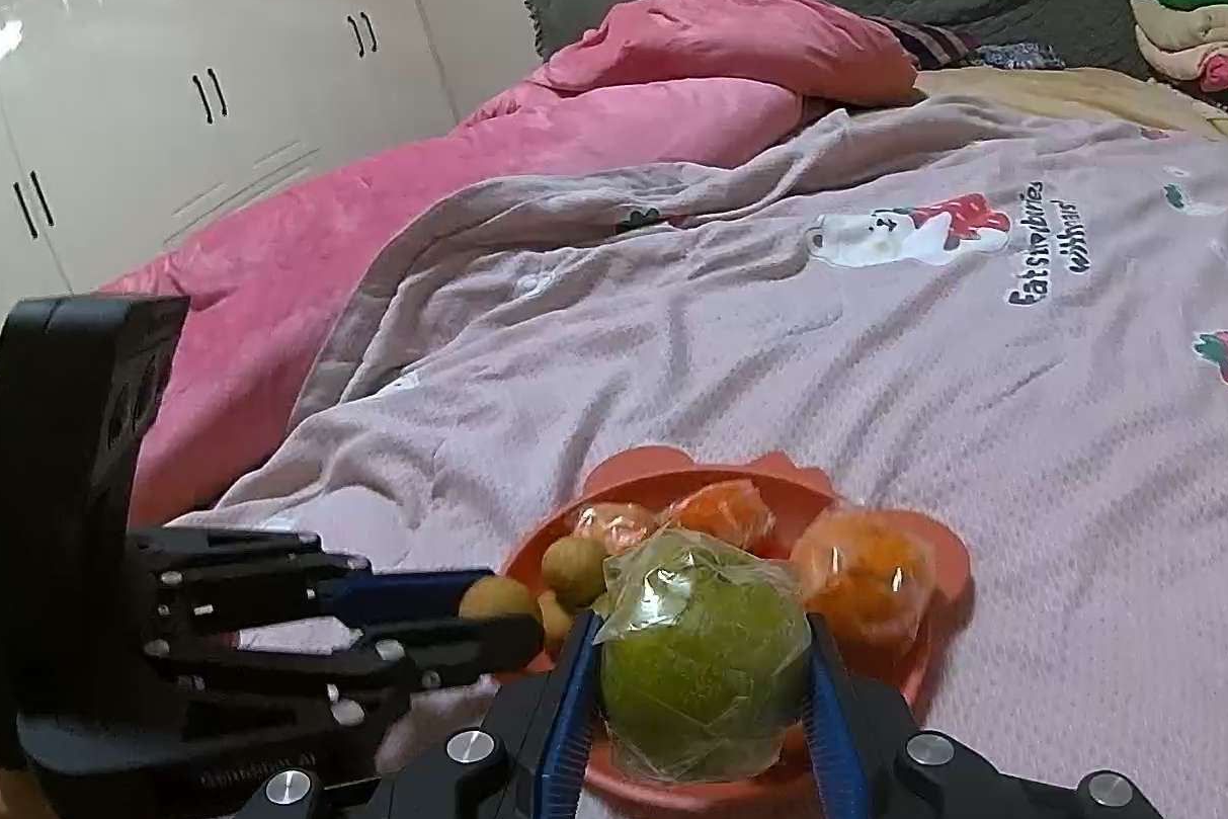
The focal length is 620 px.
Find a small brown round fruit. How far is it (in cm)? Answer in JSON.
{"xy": [499, 597], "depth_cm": 17.2}
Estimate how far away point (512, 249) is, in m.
0.445
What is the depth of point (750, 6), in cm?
74.8
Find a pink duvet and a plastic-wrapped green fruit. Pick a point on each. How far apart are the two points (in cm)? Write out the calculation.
Pink duvet: pixel (453, 168), depth ~ 47.4 cm
Plastic-wrapped green fruit: pixel (702, 666), depth ~ 9.7 cm
Difference in the image plane ~ 37.6 cm
Depth difference = 47.4 - 9.7 = 37.7 cm
Distance = sqrt(difference in the image plane**2 + depth difference**2) = sqrt(37.6**2 + 37.7**2) = 53.2 cm
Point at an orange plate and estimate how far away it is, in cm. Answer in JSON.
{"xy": [950, 565], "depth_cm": 19.1}
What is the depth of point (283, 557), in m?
0.169
